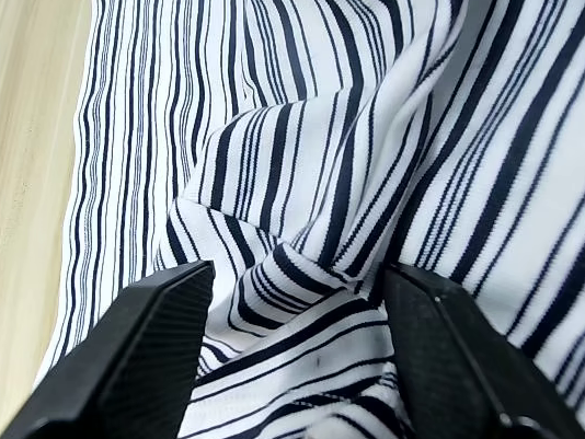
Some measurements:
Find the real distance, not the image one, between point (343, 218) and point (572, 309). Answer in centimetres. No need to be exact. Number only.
5
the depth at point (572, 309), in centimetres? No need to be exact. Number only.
7
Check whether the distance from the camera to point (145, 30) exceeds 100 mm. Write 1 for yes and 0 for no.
1
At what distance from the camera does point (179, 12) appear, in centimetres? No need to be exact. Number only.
20
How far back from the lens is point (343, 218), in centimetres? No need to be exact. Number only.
9
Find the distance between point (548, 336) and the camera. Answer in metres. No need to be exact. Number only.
0.07
